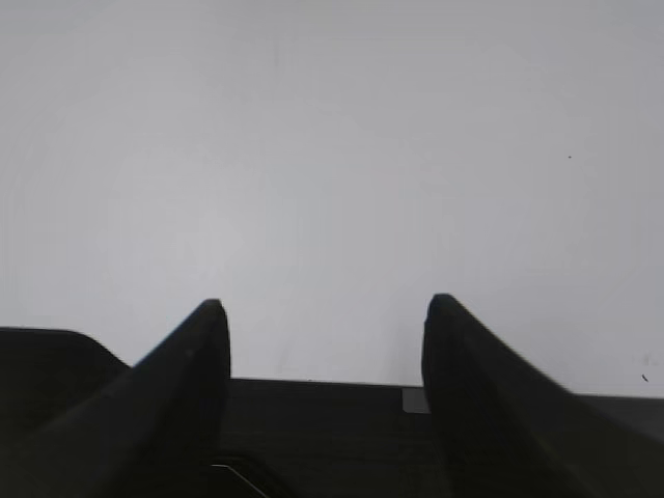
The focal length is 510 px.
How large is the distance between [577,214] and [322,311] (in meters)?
0.179

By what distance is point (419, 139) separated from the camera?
35.7 centimetres

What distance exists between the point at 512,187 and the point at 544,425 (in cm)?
29.4

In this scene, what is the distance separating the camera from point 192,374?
0.299 ft

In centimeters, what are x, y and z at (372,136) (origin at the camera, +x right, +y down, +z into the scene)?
(2.7, -6.6, 35.8)

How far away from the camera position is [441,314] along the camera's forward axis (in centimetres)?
10.7

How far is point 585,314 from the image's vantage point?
314mm

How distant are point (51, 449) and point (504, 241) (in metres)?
0.304

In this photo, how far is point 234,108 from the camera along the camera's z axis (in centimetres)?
36.7

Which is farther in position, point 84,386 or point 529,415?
point 84,386

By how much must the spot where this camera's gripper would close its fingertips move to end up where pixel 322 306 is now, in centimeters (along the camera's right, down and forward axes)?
(-0.6, 2.2, 19.5)

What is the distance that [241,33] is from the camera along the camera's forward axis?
1.280 feet

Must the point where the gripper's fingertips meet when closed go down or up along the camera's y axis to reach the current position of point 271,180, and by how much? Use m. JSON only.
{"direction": "up", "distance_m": 0.060}

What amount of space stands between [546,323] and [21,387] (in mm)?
309

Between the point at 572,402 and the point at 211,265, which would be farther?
the point at 211,265

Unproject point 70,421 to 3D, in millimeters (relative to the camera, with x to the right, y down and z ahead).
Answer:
(-37, 27, 72)

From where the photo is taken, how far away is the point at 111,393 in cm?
8.0

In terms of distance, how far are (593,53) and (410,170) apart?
17.2cm

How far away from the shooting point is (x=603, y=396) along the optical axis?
297mm

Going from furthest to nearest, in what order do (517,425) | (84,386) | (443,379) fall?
(84,386) → (443,379) → (517,425)

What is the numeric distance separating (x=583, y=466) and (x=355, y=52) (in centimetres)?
36.2

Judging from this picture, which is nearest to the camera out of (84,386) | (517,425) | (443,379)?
(517,425)

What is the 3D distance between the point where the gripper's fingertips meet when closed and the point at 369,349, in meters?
0.192

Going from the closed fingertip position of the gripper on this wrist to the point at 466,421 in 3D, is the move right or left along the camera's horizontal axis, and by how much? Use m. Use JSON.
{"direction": "right", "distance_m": 0.025}

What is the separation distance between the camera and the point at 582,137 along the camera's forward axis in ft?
1.173

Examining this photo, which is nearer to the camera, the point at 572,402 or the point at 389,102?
the point at 572,402

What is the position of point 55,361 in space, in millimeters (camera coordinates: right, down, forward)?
(-162, 76, 298)
